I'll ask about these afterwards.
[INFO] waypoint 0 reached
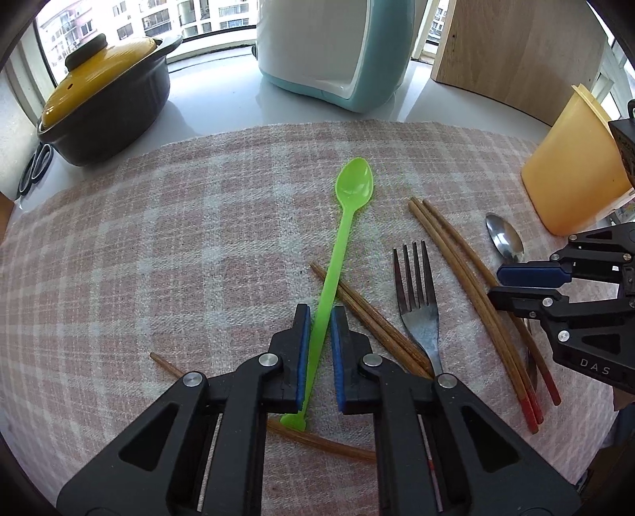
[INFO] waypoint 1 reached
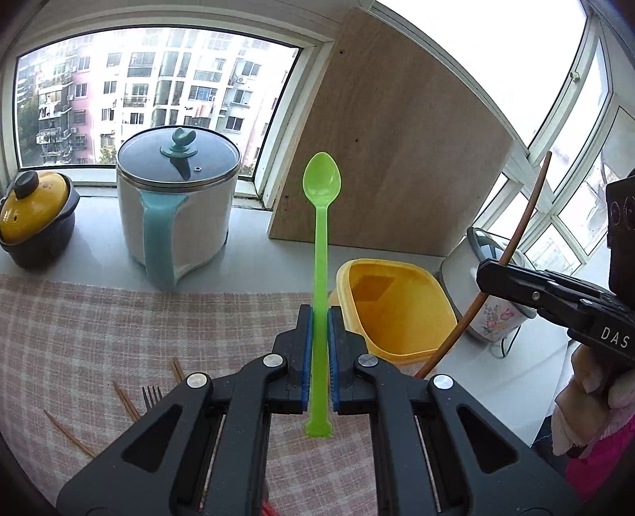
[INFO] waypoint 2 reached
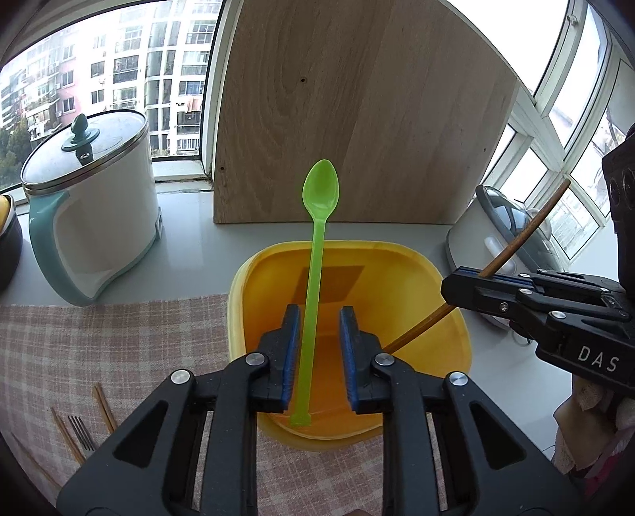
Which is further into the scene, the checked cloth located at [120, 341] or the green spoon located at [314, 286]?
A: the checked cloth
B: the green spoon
A: the checked cloth
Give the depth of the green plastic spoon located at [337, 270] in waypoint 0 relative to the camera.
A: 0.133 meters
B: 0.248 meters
A: 0.133 meters
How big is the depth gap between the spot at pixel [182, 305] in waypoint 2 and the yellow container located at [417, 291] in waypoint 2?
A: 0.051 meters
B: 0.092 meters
A: 0.051 meters
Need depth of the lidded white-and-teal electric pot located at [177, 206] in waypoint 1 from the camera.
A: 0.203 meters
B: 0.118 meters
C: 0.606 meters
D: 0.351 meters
A: 0.203 meters
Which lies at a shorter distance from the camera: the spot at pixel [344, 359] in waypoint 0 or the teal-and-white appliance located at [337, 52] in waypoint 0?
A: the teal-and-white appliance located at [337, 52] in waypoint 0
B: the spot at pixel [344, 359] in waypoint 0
B: the spot at pixel [344, 359] in waypoint 0
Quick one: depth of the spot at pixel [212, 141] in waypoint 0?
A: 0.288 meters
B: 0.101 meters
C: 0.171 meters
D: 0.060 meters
C: 0.171 meters
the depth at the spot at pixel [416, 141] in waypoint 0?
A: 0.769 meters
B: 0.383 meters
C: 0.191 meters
C: 0.191 meters
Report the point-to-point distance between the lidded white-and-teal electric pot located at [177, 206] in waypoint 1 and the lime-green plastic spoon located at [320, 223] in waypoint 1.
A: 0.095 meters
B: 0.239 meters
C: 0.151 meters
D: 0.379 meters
C: 0.151 meters
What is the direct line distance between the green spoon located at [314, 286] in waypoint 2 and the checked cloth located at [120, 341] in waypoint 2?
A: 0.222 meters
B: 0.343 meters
A: 0.222 meters
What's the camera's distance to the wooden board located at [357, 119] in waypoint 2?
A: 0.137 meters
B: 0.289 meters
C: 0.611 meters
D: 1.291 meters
B: 0.289 meters
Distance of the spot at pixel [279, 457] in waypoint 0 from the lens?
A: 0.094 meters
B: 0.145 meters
A: 0.094 meters
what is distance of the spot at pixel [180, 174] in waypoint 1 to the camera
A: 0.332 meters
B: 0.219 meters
B: 0.219 meters
